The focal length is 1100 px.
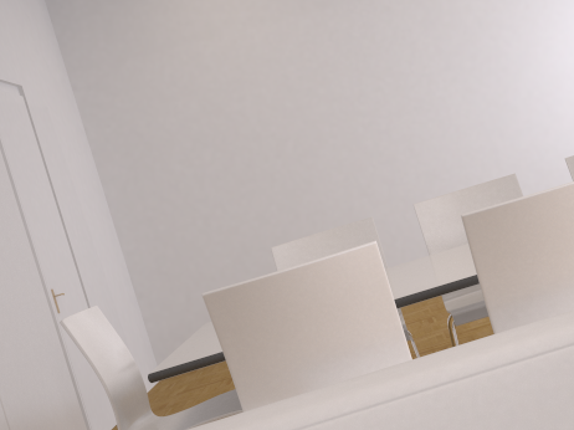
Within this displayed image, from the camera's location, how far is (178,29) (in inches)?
367

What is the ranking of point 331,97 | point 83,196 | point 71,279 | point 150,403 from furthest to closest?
point 331,97, point 83,196, point 150,403, point 71,279

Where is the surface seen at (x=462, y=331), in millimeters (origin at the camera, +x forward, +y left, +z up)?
(6950, -1118, -738)

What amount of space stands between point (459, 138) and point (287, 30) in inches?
67.0

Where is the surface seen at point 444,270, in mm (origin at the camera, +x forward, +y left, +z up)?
(3659, -526, -185)

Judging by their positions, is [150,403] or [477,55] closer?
[150,403]

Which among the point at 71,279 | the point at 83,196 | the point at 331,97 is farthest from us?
the point at 331,97

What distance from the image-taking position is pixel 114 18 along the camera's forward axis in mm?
9340

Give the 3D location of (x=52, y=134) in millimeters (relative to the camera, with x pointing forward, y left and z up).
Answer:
(8330, 1740, 599)

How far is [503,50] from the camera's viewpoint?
30.0ft

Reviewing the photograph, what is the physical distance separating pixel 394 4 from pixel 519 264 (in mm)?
6623

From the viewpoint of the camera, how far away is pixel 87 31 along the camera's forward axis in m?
9.36

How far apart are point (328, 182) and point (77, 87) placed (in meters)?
2.26

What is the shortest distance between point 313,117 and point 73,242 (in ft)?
7.82

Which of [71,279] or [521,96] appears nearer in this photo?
[71,279]

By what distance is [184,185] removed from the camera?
9340 millimetres

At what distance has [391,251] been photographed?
9242 mm

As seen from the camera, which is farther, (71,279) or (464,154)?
(464,154)

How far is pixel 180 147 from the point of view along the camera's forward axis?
9338 mm

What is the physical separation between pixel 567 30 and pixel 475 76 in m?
0.86

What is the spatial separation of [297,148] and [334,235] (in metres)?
4.42

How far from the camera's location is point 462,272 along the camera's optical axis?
11.2 ft

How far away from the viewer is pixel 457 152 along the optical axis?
9.18m
